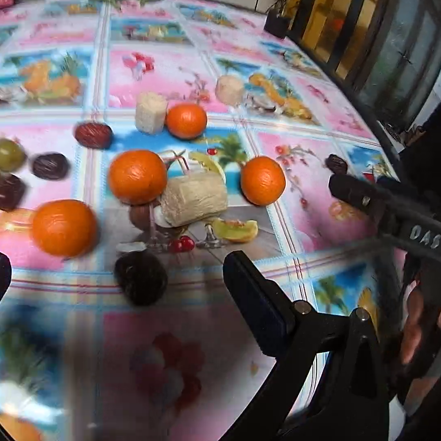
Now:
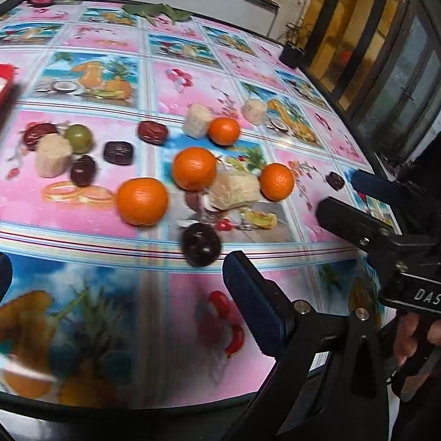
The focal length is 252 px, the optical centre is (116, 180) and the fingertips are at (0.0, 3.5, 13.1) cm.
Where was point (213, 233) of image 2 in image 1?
[154, 263]
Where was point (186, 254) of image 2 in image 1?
[123, 289]
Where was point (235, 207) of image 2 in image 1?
[198, 219]
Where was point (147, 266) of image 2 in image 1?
[75, 304]
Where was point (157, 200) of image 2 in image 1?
[75, 227]
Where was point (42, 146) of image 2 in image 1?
out of view
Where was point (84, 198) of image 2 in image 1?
[10, 224]
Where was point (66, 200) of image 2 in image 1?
out of view
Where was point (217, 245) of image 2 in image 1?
[159, 277]
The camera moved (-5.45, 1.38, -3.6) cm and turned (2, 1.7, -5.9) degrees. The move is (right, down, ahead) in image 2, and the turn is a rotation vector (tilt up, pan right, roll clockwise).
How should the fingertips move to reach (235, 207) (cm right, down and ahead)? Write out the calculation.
Same point in image 1: (198, 219)
Lens distortion: too large to triangulate
Depth by eye ≈ 18.4 cm
Right of the camera ≈ 9.4 cm
Down from the camera ≈ 2.1 cm
Offset = (right, down, depth) - fingertips = (9.4, 2.1, 18.4) - (0.0, 3.5, 13.1) = (9.4, -1.4, 5.3) cm
Between the fingers? no
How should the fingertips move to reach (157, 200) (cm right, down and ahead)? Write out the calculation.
Same point in image 1: (75, 227)
Lens distortion: small
With the camera's turn undone = (75, 227) rotated by (-2, -1.7, 5.9) degrees = (62, 232)
Shift in x = 62 - 157 = -95 px
Pixels from centre = 62 - 116 = -54 px
Depth = (focal length · move right - pixels from centre · move ahead) / shift = (252 · (-5.45) - (-54) · (-3.6)) / (-95) = (-1373.4 - 194.4) / (-95) = -1567.8 / (-95) = 16.5 cm
Right of the camera = (x - centre x) · depth / focal length = (157 - 116) · 16.5 / 252 = 2.7 cm
Down from the camera = (y - centre y) · depth / focal length = (200 - 180) · 16.5 / 252 = 1.3 cm
Offset = (right, down, depth) - fingertips = (2.7, 1.3, 16.5) - (0.0, 3.5, 13.1) = (2.7, -2.2, 3.4) cm
Between the fingers? no
